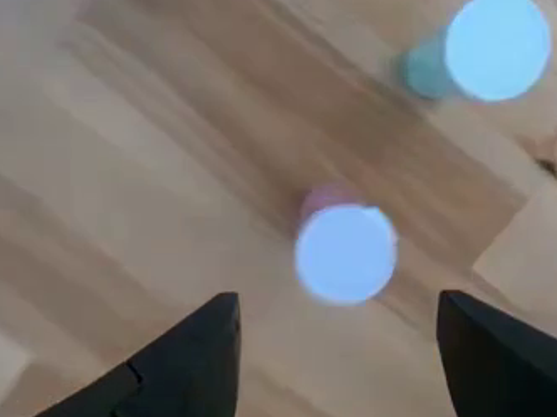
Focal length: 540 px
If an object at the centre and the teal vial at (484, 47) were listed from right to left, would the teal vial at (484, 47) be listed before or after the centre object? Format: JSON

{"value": "before"}

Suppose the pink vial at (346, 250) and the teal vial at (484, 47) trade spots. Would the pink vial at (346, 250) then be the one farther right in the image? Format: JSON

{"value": "yes"}

